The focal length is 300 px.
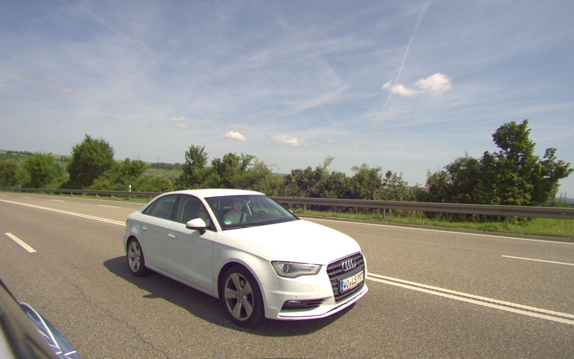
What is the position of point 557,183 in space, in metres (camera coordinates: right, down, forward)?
(9.84, 0.18, 10.67)

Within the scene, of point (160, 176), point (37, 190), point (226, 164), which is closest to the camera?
point (226, 164)

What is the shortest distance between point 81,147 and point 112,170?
6032 millimetres

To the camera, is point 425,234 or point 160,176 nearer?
point 425,234

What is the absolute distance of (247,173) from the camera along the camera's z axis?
22723 mm

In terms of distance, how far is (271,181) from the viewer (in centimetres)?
1927

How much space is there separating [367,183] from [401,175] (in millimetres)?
1735

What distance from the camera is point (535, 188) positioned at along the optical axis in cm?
1070

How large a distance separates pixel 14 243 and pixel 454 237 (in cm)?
1195

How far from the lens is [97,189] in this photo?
37.6m

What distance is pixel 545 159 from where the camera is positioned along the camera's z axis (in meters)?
11.2

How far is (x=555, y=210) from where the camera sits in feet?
28.0

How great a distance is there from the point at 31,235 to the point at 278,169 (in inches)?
627

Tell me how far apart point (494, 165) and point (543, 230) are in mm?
3361

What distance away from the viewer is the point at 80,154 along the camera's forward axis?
1634 inches

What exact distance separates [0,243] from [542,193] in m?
16.8

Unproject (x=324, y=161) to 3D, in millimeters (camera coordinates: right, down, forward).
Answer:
(2506, -960, 17691)

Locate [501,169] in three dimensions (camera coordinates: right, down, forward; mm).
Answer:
(8350, -348, 11354)

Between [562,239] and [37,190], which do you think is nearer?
[562,239]

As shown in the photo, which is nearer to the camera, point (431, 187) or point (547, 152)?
point (547, 152)

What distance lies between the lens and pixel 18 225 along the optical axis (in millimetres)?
11344

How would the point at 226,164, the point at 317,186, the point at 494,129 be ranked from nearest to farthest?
the point at 494,129, the point at 317,186, the point at 226,164

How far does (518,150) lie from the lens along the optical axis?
11.4 meters
